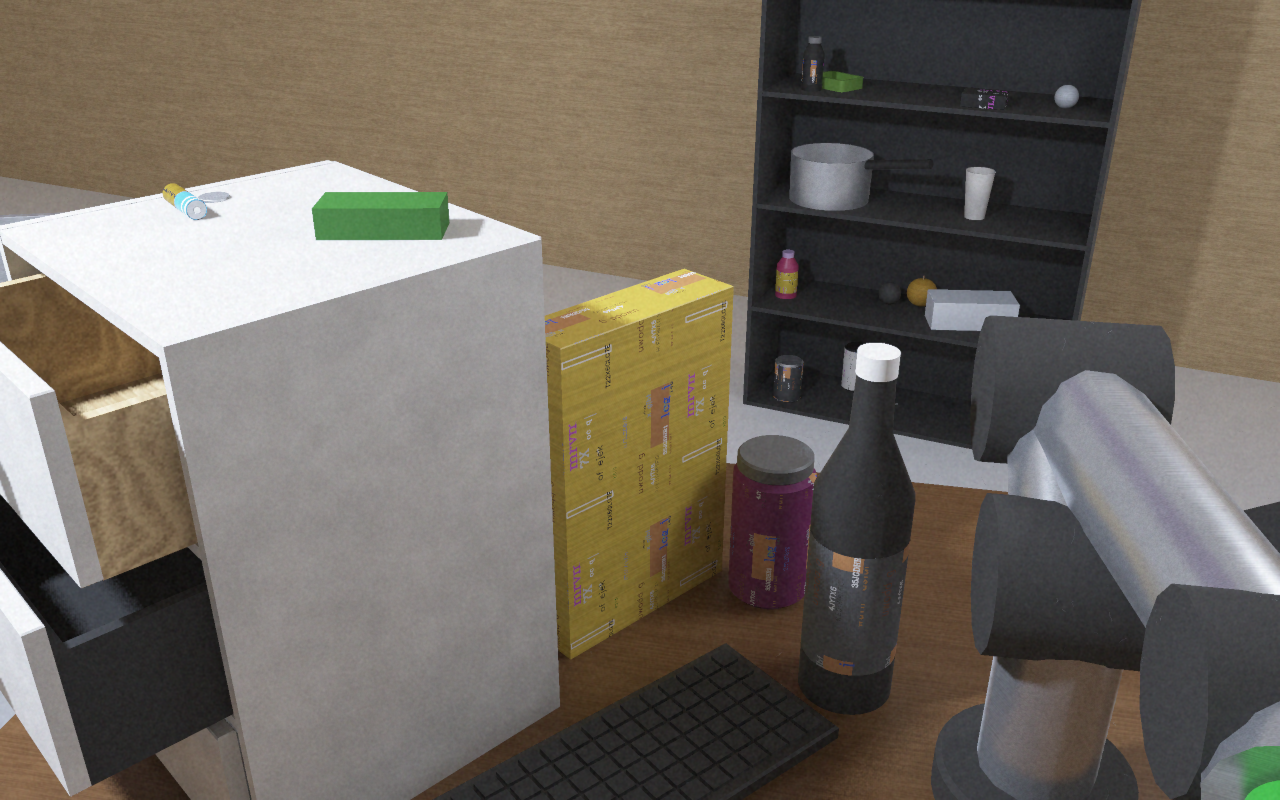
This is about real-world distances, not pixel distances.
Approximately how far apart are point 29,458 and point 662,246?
323.4 centimetres

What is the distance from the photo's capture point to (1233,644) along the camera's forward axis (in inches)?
20.75

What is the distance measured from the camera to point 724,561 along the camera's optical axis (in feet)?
3.57

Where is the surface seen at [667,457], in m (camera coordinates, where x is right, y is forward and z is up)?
(0.023, 0.959, -0.049)

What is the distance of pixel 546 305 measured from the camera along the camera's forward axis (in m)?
3.64

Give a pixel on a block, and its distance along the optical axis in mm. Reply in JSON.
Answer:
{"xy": [381, 216], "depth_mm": 723}

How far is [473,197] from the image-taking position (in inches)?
157.19

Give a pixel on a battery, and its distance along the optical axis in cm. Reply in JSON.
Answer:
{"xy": [184, 201], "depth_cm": 76.5}

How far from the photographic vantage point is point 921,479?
266.2 centimetres

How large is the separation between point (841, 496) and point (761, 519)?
6.33 inches

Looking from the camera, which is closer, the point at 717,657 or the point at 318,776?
the point at 318,776

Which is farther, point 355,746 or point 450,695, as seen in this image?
point 450,695

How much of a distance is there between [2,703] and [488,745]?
4.986 feet

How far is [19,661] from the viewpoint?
621mm

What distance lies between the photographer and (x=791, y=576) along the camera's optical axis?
1.00m

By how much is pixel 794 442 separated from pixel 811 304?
1939 mm

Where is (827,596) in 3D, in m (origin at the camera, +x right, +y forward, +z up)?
(0.143, 0.861, -0.150)

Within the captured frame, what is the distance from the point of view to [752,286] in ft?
9.37

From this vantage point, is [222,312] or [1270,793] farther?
[222,312]
